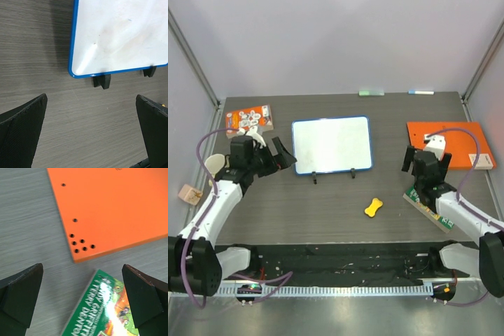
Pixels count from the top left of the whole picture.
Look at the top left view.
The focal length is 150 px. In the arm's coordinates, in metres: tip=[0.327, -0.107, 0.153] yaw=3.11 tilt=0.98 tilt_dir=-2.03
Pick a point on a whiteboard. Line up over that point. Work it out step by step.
Whiteboard: pixel (133, 30)
Spot straight below the gripper: (53, 88)
Error right in the image ≈ 0.129 m
Error up in the image ≈ 0.108 m
Image right, in the arm's axes = (cos(yaw), sin(yaw)) = (cos(3.11), sin(3.11)) = (-1.000, 0.032)
Image up, in the arm's axes = (-sin(yaw), cos(yaw)) = (-0.032, -1.000)
Move = error right * image right + error up * image up = 0.129 * (-1.000, 0.032) + 0.108 * (-0.032, -1.000) = (-0.132, -0.104) m
New position = tip + move = (0.327, -0.107) + (-0.132, -0.104) = (0.195, -0.211) m
Length of the move = sqrt((-0.132)^2 + (-0.104)^2) = 0.168 m
Lined up already (within 0.02 m)? 0.168 >= 0.02, so no
